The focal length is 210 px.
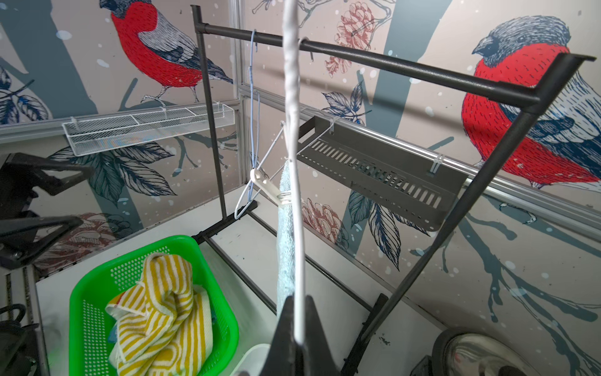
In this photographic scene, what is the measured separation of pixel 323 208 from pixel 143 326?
595 millimetres

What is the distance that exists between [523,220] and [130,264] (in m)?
0.94

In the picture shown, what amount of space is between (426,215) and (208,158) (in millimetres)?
823

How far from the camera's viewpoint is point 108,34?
541 millimetres

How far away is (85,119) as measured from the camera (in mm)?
554

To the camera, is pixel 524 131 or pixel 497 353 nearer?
pixel 524 131

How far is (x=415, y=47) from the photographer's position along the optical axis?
1.536ft

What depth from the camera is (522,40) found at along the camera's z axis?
1.192ft

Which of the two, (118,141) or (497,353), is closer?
(497,353)

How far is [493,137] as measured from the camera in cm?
42.9

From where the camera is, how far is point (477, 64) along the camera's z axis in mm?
411

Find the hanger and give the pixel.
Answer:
(291,97)

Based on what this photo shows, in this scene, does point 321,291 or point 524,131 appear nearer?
point 524,131

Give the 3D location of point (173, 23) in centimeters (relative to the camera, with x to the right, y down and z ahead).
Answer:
(-37.5, -45.4, 63.1)

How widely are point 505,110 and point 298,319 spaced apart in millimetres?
547

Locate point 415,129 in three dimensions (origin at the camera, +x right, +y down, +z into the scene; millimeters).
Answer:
(289, -129, 521)

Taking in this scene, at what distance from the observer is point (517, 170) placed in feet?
1.37

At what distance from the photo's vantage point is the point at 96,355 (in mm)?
427
